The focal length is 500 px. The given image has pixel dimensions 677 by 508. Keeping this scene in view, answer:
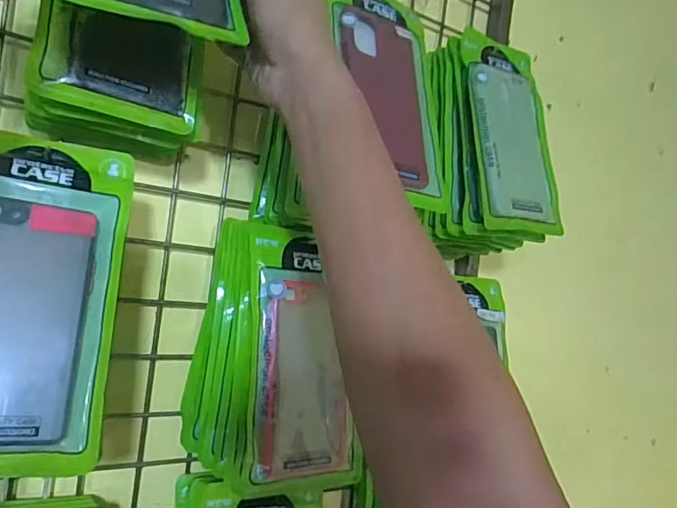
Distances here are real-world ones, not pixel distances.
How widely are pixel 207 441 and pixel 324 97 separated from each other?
11.74 inches

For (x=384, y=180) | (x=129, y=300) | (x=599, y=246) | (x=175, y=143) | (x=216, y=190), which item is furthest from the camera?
(x=599, y=246)

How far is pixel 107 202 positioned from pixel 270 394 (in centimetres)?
18.5

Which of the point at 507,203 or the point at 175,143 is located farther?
the point at 507,203

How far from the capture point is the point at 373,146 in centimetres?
28.0

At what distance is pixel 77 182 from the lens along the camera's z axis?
0.329 meters

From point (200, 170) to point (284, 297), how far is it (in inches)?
6.66

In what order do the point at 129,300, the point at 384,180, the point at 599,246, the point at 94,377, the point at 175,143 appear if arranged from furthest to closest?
the point at 599,246 → the point at 129,300 → the point at 175,143 → the point at 94,377 → the point at 384,180

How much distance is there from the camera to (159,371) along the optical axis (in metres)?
0.473

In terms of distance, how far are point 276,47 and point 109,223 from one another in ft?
0.523

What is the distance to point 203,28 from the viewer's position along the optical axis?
0.300 meters

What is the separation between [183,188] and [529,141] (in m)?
0.355

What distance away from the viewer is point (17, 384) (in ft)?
0.906

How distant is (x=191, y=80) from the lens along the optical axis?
0.382m

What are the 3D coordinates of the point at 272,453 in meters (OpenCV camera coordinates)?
(-0.051, 0.152, 0.381)

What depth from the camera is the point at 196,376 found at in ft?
1.483

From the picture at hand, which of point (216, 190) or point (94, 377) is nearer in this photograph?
point (94, 377)

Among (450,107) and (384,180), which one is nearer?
(384,180)

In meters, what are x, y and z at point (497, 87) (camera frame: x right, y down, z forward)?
(0.162, -0.170, 0.526)

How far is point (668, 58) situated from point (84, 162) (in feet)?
3.715

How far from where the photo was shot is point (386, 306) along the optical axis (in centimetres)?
24.8

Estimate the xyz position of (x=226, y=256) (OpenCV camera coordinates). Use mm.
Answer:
(-98, 2, 435)

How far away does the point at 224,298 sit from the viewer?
16.90 inches
